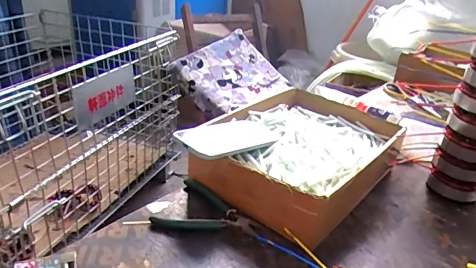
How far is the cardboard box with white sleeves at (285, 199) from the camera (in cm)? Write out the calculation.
Opposite edges: (206, 122), (353, 209)
True span ≈ 28.5 cm
Span in the image = √((353 - 206)² + (209 - 122)²) = 171 px
Focal length ≈ 400 px
Distance = focal length · true span / span in the image = 400 · 28.5 / 171 = 66.7 cm
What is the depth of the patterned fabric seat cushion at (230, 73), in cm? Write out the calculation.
Opposite edges: (170, 65), (290, 85)
True span ≈ 45.3 cm
Span in the image = √((290 - 170)² + (85 - 65)²) = 122 px
Distance = focal length · true span / span in the image = 400 · 45.3 / 122 = 148.5 cm
